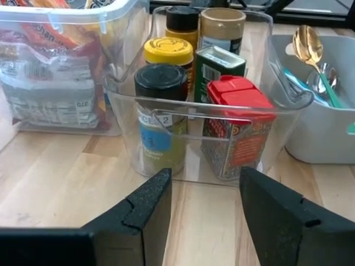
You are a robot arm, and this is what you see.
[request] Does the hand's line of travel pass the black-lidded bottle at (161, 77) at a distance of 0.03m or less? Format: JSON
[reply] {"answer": false}
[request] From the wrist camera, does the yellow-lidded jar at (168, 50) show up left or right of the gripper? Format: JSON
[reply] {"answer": "left"}
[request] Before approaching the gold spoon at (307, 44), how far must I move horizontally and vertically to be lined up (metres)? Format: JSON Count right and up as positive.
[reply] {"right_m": 0.163, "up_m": 0.062}
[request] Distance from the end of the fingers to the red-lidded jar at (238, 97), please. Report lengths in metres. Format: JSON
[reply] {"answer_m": 0.121}
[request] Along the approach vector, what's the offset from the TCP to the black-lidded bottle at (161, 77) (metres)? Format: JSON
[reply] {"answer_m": 0.102}
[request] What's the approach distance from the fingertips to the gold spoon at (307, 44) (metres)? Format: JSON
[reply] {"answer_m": 0.263}
